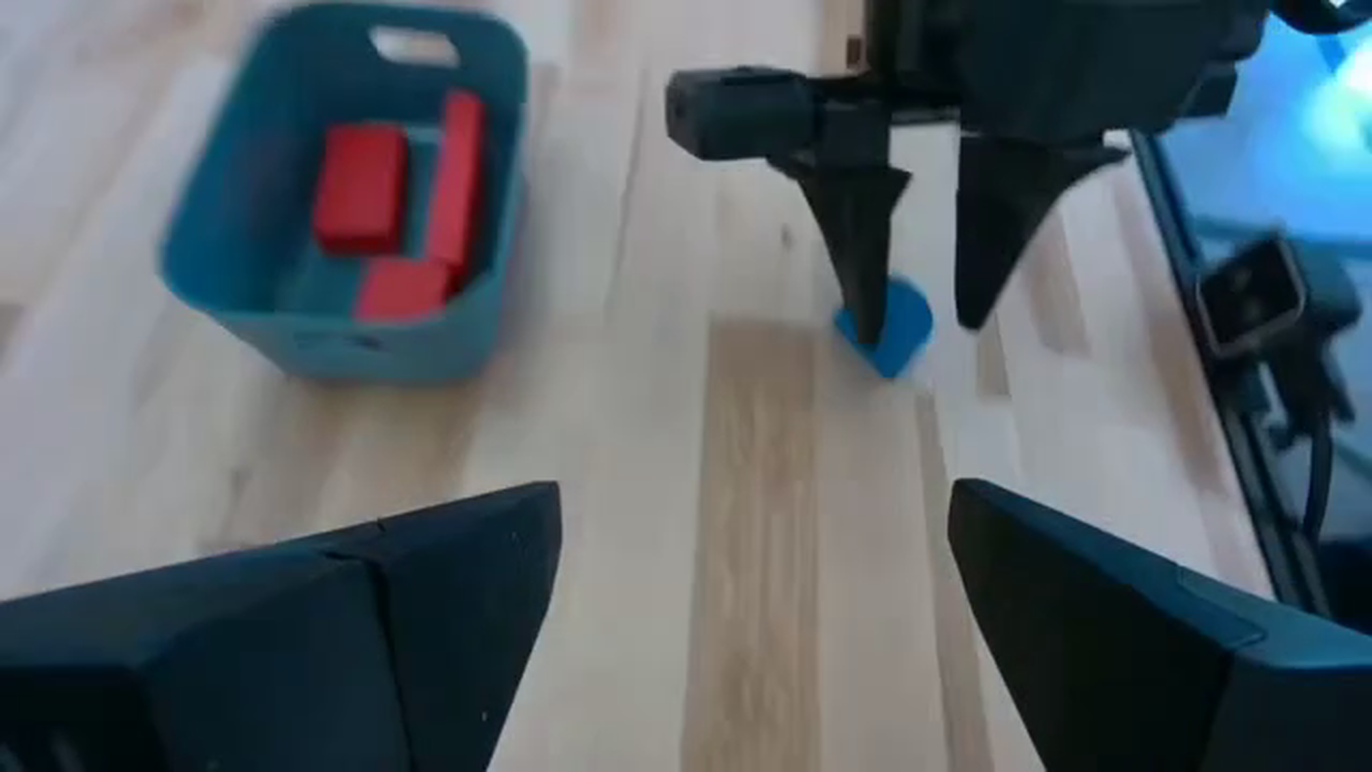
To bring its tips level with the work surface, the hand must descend 15 cm.
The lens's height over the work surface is 26 cm.
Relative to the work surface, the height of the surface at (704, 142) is 11 cm.
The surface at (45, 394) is 0 cm above the work surface.
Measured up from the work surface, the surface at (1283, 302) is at 5 cm.
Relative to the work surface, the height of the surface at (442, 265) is 3 cm.
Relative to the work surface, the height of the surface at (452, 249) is 3 cm.
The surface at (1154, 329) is 0 cm above the work surface.
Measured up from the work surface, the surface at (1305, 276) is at 6 cm.
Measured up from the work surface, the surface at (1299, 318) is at 5 cm.
